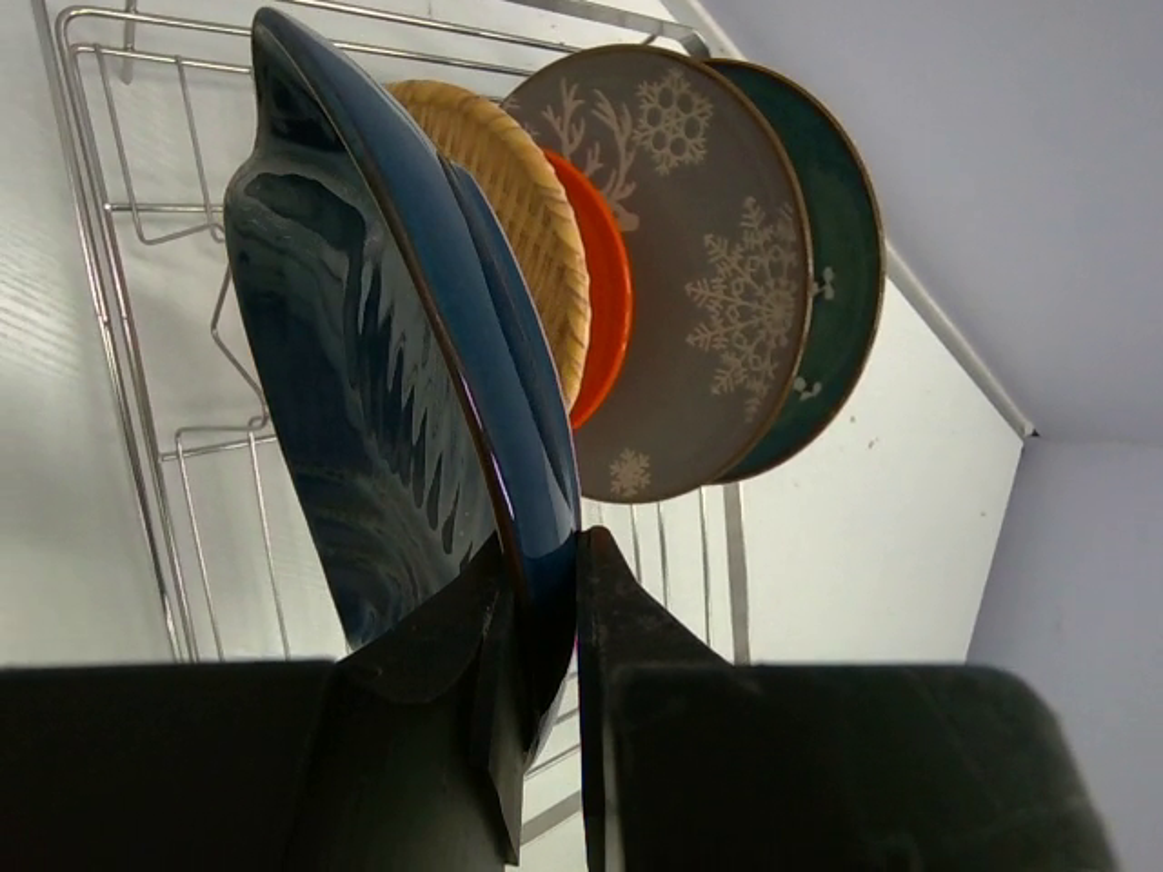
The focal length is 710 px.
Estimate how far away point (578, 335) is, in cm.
26.5
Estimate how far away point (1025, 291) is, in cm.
71.7
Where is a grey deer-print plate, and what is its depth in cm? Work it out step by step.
Pixel: (687, 164)
Endpoints: (632, 47), (719, 474)
Size in the image = sqrt((719 - 632)^2 + (474 - 47)^2) = 436 px
True size ≈ 19.1 cm
Distance from the camera = focal length * true size / size in the image = 710 * 19.1 / 436 = 31.1 cm
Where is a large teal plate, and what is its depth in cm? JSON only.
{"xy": [833, 180], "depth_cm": 30.6}
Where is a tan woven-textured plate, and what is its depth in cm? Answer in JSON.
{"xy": [469, 128], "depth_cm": 27.2}
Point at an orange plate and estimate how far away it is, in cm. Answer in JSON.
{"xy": [611, 295], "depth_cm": 31.8}
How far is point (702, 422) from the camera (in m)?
0.330
